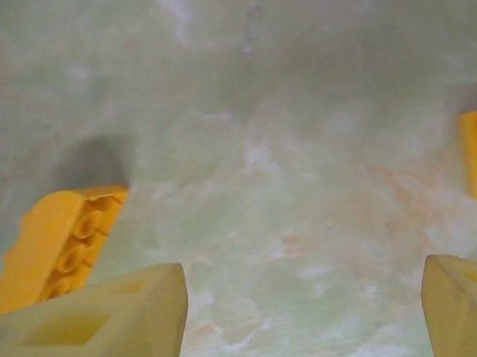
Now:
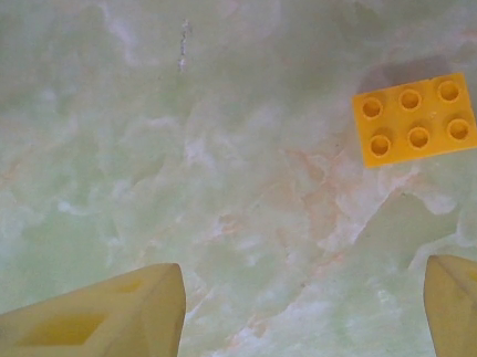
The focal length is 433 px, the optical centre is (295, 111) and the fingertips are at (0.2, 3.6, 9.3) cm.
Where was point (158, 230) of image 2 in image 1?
[208, 244]
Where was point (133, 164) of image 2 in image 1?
[180, 164]
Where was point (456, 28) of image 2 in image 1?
out of view
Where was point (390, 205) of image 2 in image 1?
out of view
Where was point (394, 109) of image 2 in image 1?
out of view
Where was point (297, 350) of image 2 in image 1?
out of view
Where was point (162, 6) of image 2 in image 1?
out of view
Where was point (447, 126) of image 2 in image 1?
out of view
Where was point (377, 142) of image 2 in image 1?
out of view
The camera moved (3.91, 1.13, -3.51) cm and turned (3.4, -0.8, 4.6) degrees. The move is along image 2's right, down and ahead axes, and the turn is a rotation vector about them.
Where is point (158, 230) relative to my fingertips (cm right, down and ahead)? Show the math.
In image 1: (208, 244)
Lens distortion: small
Corrected for the turn = (208, 244) rotated by (-3.4, 0.8, -4.6) degrees = (225, 279)
Parallax in x = 225 - 158 = 67 px
Pixels from centre = 225 - 295 = -70 px
Depth = (focal length * move right - pixels from centre * move ahead) / parallax = (433 * 3.91 - (-70) * (-3.51)) / 67 = (1693.03 - 245.7) / 67 = 1447.33 / 67 = 21.6 cm
Right of the camera = (x - centre x) * depth / focal length = (158 - 295) * 21.6 / 433 = -6.8 cm
Down from the camera = (y - centre y) * depth / focal length = (230 - 111) * 21.6 / 433 = 5.9 cm
From the fingertips = (right, down, depth) - fingertips = (-6.8, 5.9, 21.6) - (0.2, 3.6, 9.3) = (-7.0, 2.3, 12.3) cm
Is that point where the fingertips would close? no
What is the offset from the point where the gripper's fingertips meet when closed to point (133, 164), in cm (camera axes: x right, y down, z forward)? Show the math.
In image 1: (180, 164)
Lens distortion: small
Corrected for the turn = (180, 164) rotated by (-3.4, 0.8, -4.6) degrees = (191, 199)
Parallax in x = 191 - 133 = 58 px
Pixels from centre = 191 - 295 = -104 px
Depth = (focal length * move right - pixels from centre * move ahead) / parallax = (433 * 3.91 - (-104) * (-3.51)) / 58 = (1693.03 - 365.04) / 58 = 1327.99 / 58 = 22.9 cm
Right of the camera = (x - centre x) * depth / focal length = (133 - 295) * 22.9 / 433 = -8.6 cm
Down from the camera = (y - centre y) * depth / focal length = (164 - 111) * 22.9 / 433 = 2.8 cm
From the fingertips = (right, down, depth) - fingertips = (-8.6, 2.8, 22.9) - (0.2, 3.6, 9.3) = (-8.8, -0.8, 13.6) cm
Is that point where the fingertips would close? no
